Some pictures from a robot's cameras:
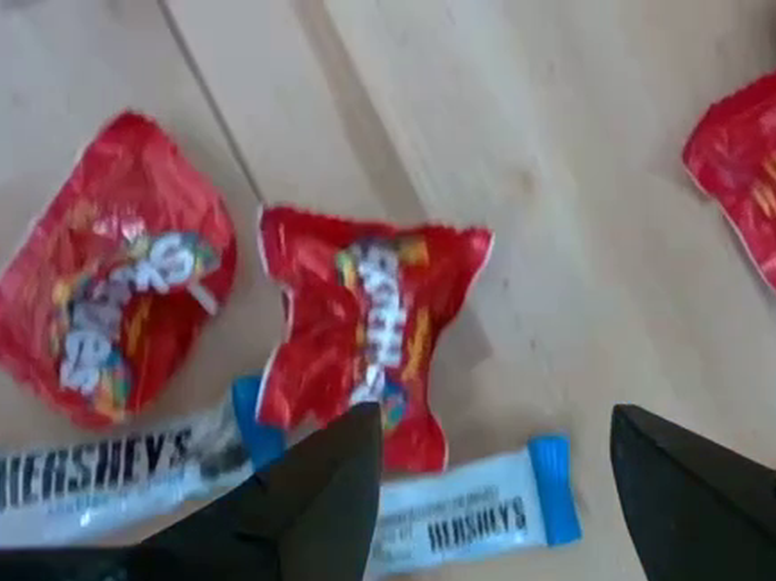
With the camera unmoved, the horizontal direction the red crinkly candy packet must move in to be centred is right.
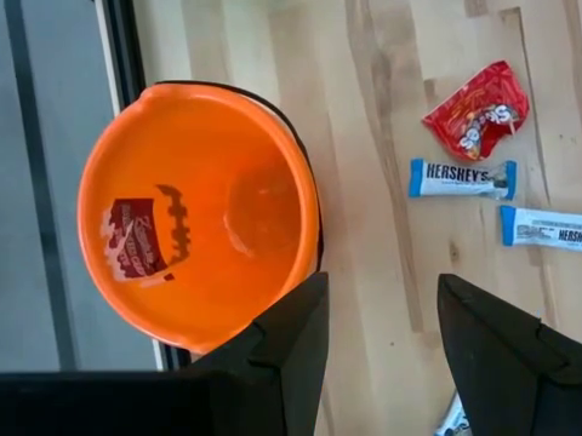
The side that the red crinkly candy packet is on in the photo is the right.
